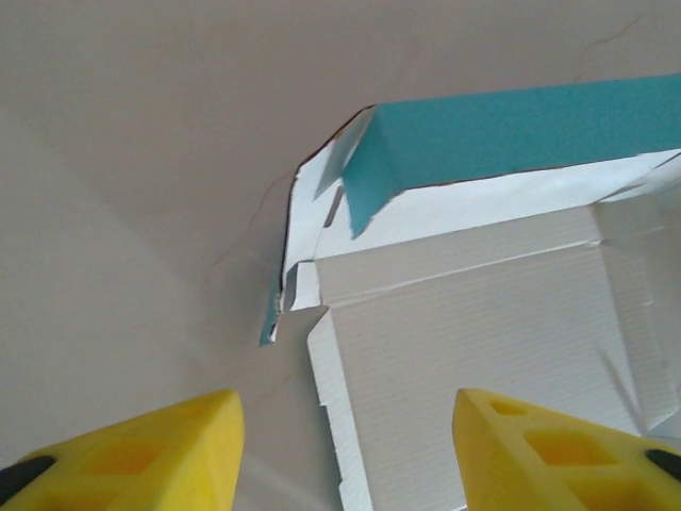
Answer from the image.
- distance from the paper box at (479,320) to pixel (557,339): 56 mm
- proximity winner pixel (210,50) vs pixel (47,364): pixel (47,364)
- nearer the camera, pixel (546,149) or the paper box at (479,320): pixel (546,149)
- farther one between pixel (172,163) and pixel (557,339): pixel (557,339)
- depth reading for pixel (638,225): 286 mm
